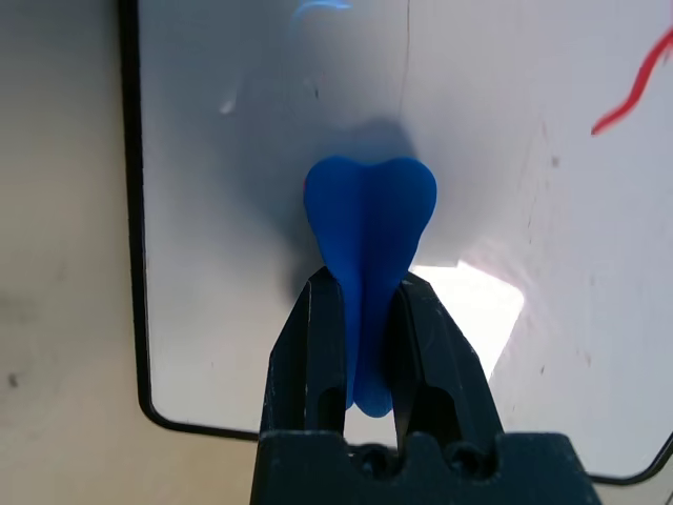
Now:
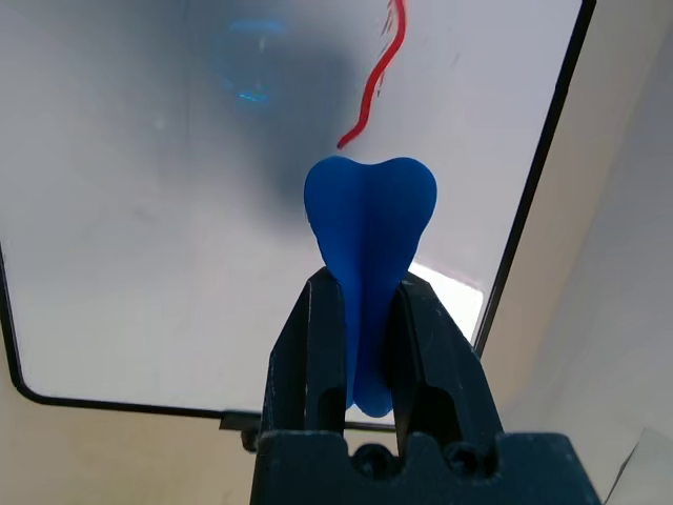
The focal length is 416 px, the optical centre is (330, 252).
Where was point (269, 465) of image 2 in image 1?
on the gripper
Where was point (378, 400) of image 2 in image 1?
on the gripper
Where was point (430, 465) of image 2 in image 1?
on the gripper
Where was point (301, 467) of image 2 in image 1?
on the gripper
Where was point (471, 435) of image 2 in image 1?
on the gripper
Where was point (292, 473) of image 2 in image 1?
on the gripper
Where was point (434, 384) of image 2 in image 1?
on the gripper
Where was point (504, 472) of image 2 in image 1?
on the gripper
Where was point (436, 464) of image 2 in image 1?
on the gripper
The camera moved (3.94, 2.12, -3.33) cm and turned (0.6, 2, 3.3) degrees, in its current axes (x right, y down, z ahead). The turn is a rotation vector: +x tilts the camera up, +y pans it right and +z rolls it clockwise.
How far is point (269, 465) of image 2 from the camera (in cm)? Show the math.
In image 1: it moves with the camera, so can't triangulate
Estimated depth ~ 5.7 cm
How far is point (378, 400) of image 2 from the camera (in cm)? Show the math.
In image 1: it moves with the camera, so can't triangulate
Estimated depth ~ 11.0 cm
